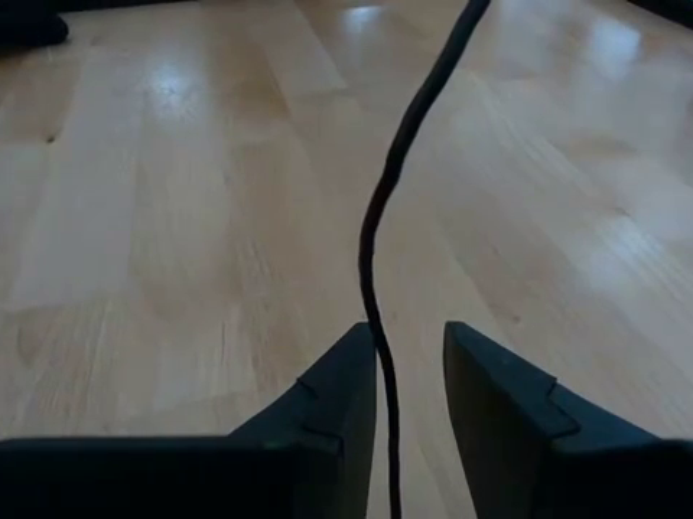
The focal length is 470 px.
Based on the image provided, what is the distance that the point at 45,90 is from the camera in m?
0.31

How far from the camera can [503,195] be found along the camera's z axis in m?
0.22

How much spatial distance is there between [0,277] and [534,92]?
0.30 m

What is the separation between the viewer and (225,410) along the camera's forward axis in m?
0.15

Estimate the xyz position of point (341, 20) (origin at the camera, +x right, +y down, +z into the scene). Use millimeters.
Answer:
(-4, -201, 395)

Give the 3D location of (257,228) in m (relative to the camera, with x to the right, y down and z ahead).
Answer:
(-0.039, -0.014, 0.208)

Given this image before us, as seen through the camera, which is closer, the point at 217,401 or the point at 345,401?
the point at 345,401

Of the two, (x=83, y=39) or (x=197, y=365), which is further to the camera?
(x=83, y=39)

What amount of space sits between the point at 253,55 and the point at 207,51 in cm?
3.7

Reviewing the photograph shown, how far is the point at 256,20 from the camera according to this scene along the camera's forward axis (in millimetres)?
398

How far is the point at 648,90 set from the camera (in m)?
0.29

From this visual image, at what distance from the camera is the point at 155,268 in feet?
0.63

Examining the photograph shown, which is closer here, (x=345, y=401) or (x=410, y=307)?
(x=345, y=401)

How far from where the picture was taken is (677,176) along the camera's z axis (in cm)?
22.7

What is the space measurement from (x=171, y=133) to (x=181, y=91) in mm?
53

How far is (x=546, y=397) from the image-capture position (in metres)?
0.07

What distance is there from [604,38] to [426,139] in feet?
0.71

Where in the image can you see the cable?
(380,199)
